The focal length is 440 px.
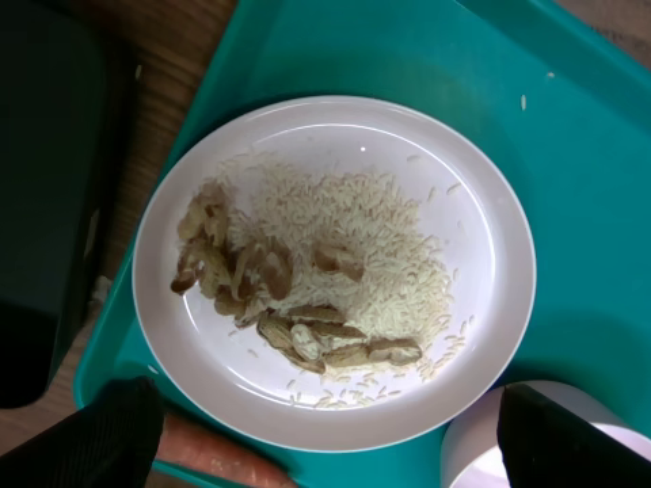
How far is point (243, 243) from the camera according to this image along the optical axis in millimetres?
204

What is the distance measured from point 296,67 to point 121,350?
0.574 feet

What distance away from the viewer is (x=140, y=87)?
195 millimetres

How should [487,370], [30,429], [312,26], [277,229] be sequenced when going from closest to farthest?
[312,26], [277,229], [487,370], [30,429]

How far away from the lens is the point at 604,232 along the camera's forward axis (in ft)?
0.699

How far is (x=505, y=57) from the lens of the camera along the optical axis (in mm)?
185

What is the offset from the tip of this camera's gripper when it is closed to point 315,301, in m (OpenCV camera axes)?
(-0.005, -0.008, 0.108)

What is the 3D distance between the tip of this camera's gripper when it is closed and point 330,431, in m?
0.166

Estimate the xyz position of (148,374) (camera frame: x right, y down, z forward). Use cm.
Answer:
(-9.9, 7.3, 24.7)

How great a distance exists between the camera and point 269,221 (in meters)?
0.202

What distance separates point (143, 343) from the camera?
0.789ft

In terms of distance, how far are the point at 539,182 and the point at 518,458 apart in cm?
15.2

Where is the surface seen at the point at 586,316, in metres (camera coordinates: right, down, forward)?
(0.139, 0.039, 0.231)

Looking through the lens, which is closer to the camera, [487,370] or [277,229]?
[277,229]

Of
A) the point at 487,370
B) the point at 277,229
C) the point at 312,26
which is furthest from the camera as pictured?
the point at 487,370

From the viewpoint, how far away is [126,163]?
8.18 inches

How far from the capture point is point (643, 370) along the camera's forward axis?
0.800 ft

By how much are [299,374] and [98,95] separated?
0.167 m

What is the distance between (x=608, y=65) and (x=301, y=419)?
0.225 meters

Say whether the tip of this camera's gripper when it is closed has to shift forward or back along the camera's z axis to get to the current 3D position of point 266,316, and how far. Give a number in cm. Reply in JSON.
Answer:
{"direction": "forward", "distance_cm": 11.4}

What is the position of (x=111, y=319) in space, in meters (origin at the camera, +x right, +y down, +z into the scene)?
(-0.108, 0.038, 0.224)

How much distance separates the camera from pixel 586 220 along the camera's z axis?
211 mm

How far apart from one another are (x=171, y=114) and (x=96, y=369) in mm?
142

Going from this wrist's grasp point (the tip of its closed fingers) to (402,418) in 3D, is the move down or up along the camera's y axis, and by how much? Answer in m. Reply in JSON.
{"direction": "down", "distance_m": 0.062}

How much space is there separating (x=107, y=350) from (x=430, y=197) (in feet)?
0.605

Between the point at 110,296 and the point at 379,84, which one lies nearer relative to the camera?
the point at 379,84

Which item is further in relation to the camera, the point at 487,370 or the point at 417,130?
the point at 487,370
